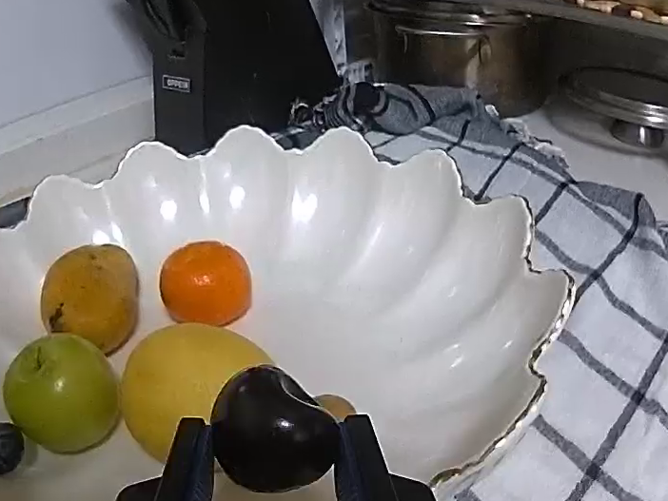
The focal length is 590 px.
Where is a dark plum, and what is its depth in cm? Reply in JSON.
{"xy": [276, 433], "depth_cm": 11.5}
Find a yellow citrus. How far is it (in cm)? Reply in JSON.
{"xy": [196, 386], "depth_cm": 19.8}
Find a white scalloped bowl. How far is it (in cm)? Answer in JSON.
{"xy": [359, 252], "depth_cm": 31.9}
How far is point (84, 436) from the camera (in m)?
0.22
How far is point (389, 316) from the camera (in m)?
0.29
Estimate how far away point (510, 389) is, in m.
0.18
